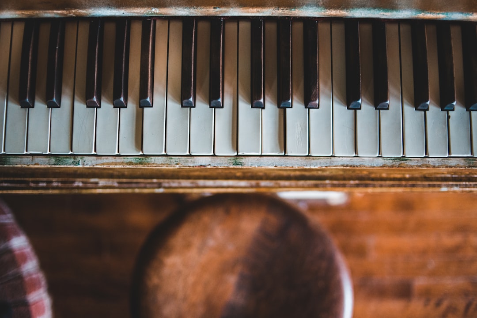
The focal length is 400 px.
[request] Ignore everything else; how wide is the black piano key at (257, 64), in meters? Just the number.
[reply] 0.012
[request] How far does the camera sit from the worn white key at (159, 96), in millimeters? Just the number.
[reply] 407
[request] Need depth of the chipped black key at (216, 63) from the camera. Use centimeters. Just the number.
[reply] 40.3
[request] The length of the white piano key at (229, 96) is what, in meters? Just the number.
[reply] 0.137
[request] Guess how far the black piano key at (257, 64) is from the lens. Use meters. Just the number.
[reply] 0.404
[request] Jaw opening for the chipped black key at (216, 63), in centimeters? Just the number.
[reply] 1.1
